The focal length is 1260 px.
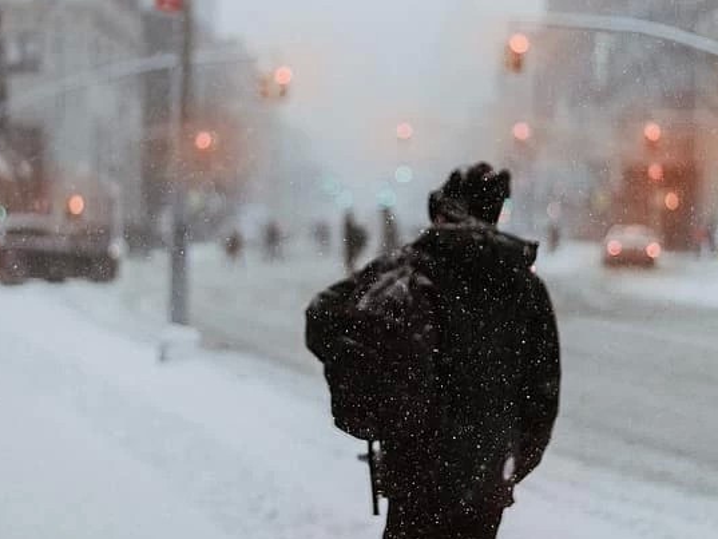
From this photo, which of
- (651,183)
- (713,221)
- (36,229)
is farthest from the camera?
(651,183)

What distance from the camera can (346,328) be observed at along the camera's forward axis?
3872 mm

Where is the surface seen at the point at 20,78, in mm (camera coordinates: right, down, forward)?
(-19812, -11204, 73933)

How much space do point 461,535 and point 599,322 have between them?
17424 millimetres

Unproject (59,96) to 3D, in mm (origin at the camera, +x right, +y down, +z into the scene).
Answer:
(-16751, -9652, 70574)

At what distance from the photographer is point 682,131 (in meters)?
67.0

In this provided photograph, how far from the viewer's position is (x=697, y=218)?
6696cm

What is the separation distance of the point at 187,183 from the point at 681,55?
180ft

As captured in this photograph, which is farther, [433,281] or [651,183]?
[651,183]

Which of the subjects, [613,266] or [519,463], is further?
[613,266]

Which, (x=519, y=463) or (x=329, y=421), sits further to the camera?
(x=329, y=421)

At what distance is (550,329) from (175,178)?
11642 mm

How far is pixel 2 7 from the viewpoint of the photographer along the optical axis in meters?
73.7

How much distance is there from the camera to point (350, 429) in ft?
12.9

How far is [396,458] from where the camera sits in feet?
12.7

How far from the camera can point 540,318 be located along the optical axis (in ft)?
12.6

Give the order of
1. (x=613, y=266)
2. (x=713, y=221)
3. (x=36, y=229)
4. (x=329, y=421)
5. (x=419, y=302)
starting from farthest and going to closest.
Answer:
(x=713, y=221) → (x=613, y=266) → (x=36, y=229) → (x=329, y=421) → (x=419, y=302)

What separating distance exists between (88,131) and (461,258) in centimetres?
7311

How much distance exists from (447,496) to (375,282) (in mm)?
689

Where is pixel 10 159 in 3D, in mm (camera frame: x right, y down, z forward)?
(-16977, -5338, 61477)

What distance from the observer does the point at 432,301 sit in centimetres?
378

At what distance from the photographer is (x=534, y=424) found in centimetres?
392

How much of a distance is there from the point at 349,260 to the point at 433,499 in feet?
97.6
